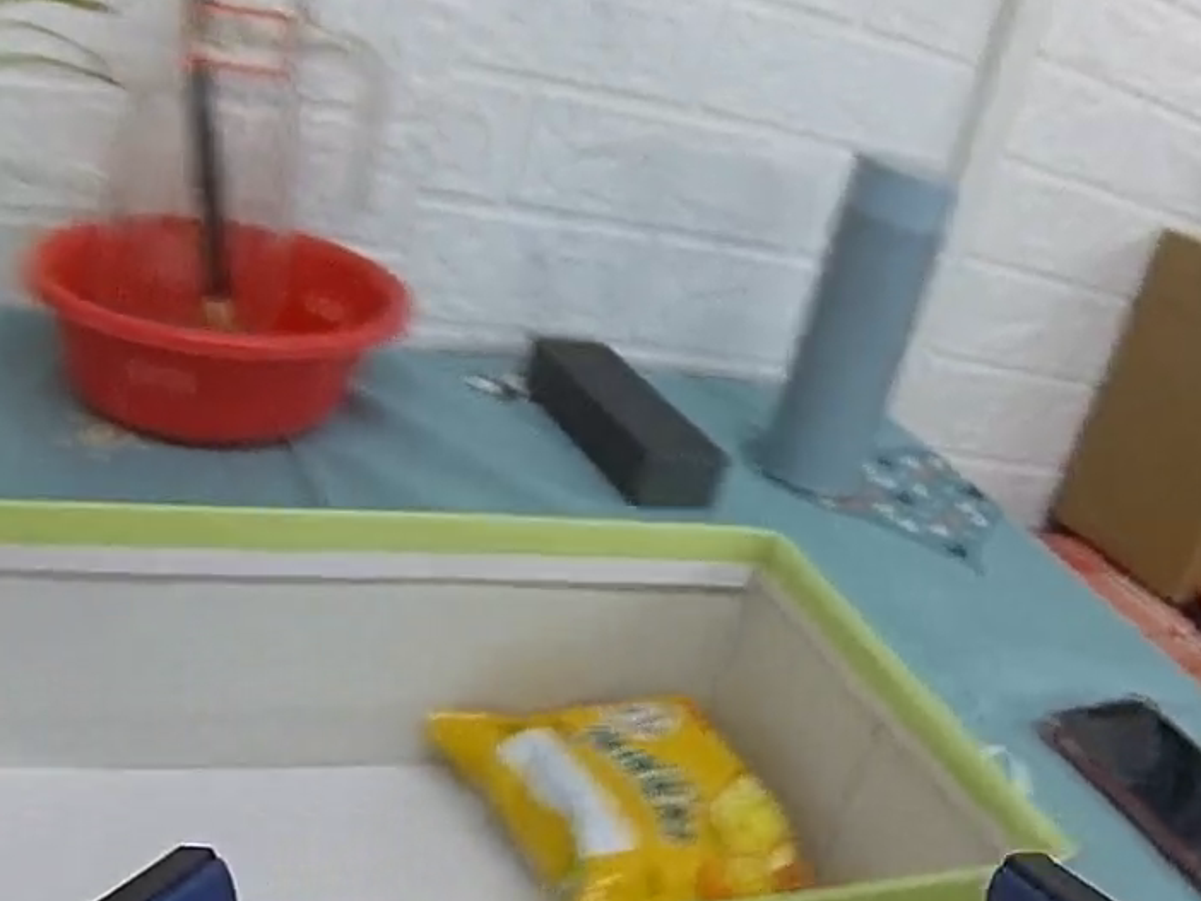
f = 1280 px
Where the green-rimmed cardboard box seen at (40, 701) currently is, that's where the grey cylinder seen at (818, 438) should go; what's the move in the camera's left/right, up/down and forward/back directions? (Unit: cm) Use signs: + is left and down and forward. -> +27.2, +10.7, -34.3
Along the camera's axes, how far is it from the phone seen at (1141, 763) to the green-rimmed cardboard box seen at (40, 701) in each of left/right, up/down and forward/back? (Unit: cm) Positive means left and down and forward. -> +38.8, -4.5, -17.0
So the gripper opens to 4 centimeters. Is the grey cylinder too wide for it? Reply YES or NO. -> YES
